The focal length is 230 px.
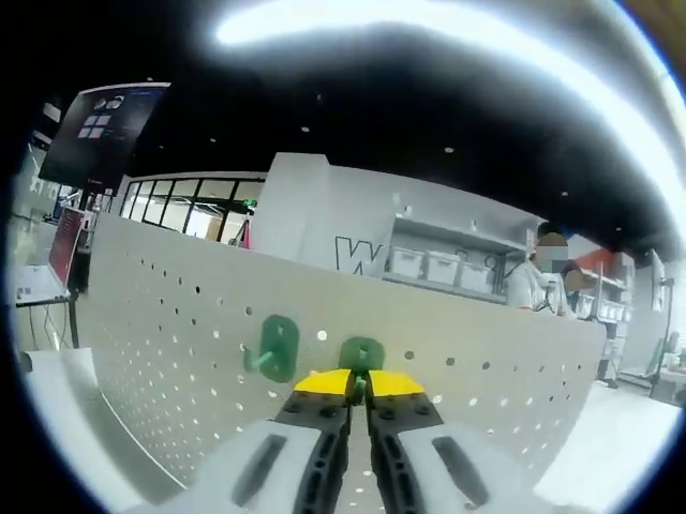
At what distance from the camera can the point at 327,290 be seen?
0.130m

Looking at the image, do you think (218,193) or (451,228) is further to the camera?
(218,193)

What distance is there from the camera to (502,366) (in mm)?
112

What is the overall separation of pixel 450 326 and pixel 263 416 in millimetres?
142

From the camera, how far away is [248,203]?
11.131 feet

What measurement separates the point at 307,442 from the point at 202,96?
3.230 m

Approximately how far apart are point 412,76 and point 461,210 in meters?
1.672

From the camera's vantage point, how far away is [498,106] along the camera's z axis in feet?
4.486

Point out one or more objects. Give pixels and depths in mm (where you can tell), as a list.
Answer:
- board [162, 343]
- mounted green hook [278, 346]: 130 mm

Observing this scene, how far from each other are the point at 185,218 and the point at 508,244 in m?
5.221

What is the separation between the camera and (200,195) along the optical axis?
3.553 metres

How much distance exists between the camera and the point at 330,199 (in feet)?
8.913

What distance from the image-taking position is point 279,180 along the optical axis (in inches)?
107.86

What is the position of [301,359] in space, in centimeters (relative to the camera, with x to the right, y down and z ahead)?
(-3.2, 5.9, 12.7)

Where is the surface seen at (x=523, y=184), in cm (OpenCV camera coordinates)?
(210.1, -97.3, 213.1)

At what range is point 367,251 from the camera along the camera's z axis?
2611mm

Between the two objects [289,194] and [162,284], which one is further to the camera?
[289,194]

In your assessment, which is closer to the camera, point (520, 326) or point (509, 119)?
point (520, 326)
